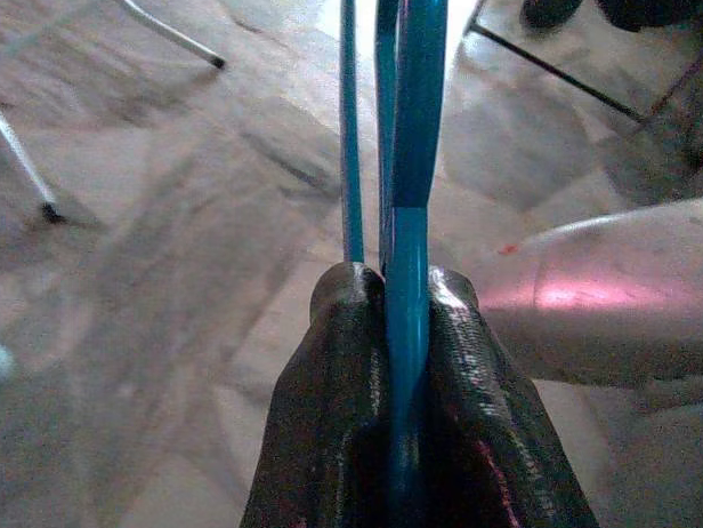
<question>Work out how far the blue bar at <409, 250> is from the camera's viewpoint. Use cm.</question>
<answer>7.1 cm.</answer>
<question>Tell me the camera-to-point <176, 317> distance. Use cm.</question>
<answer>75.6 cm.</answer>
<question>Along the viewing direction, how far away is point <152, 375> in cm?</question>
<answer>70.4 cm.</answer>
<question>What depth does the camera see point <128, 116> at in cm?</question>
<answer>91.6 cm.</answer>
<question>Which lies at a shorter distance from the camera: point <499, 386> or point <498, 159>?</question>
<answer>Point <499, 386>.</answer>
